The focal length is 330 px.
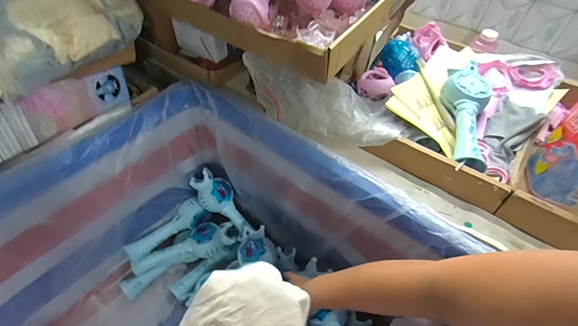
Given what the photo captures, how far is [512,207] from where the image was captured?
17.90 inches

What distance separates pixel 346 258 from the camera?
62.5 cm

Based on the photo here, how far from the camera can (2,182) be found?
464 mm

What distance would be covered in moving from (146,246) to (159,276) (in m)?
0.096

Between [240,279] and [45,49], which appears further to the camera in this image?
[45,49]

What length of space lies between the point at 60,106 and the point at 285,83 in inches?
14.85

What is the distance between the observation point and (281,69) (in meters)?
0.486

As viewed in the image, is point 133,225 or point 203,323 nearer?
point 203,323

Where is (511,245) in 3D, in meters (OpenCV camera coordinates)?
(0.305, 0.113, 0.451)

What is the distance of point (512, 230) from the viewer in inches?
18.49

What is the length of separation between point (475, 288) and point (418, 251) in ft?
0.557

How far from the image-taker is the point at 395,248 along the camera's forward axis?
51.2 cm

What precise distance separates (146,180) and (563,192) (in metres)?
0.693

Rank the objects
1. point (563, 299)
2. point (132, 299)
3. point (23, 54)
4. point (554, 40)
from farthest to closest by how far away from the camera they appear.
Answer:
point (554, 40), point (132, 299), point (23, 54), point (563, 299)

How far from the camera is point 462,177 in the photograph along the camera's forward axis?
473 millimetres

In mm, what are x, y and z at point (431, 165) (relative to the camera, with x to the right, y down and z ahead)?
(216, 4, 498)

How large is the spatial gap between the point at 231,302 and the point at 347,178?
268mm

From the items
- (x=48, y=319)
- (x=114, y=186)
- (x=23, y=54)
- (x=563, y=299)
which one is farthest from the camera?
(x=48, y=319)

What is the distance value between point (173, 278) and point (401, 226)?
1.864 ft

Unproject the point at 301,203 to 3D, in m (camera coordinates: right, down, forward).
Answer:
(0.023, 0.077, 0.624)

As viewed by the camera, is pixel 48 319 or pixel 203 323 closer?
pixel 203 323

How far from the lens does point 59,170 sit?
50.8 centimetres

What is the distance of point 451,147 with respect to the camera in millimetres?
537
